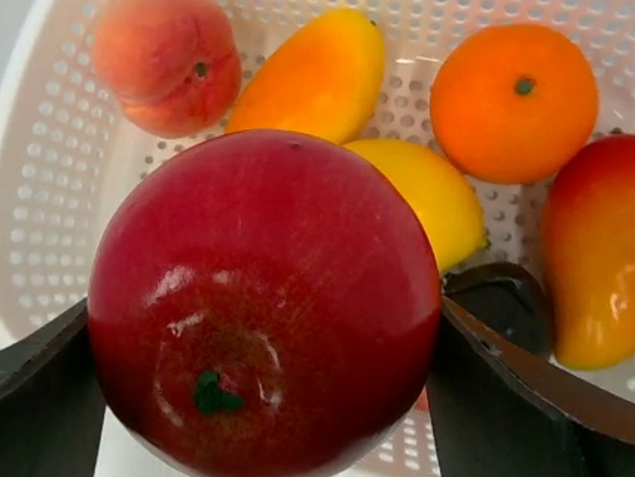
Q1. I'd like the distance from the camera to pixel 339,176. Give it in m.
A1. 0.115 m.

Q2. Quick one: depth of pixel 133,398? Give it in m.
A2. 0.107 m.

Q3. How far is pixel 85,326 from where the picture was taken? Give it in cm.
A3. 11.5 cm.

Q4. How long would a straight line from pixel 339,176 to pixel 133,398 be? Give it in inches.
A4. 2.3 in.

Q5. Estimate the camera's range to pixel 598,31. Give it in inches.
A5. 11.0 in.

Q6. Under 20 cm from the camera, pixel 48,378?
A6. Yes.

